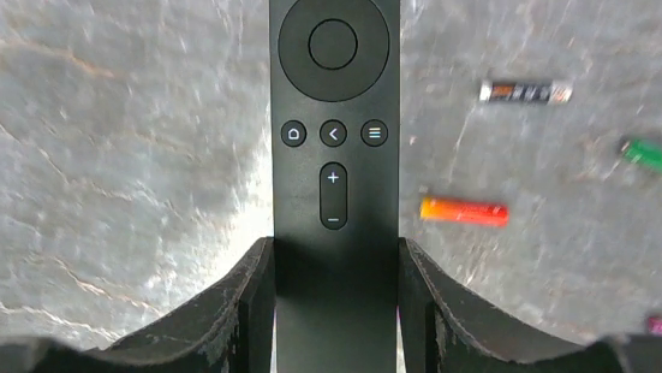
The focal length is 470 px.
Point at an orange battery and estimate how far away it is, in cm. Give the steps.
Position in the image: (435, 209)
Edge pixels: (420, 208), (507, 216)
Size in pixels = √((507 − 420)² + (216 − 208)²) = 87 px
True size ≈ 4.2 cm
Distance = focal length × true size ÷ size in pixels = 470 × 4.2 ÷ 87 = 22.7 cm
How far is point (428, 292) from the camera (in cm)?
9.9
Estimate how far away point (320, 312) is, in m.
0.144
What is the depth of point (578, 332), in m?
0.236
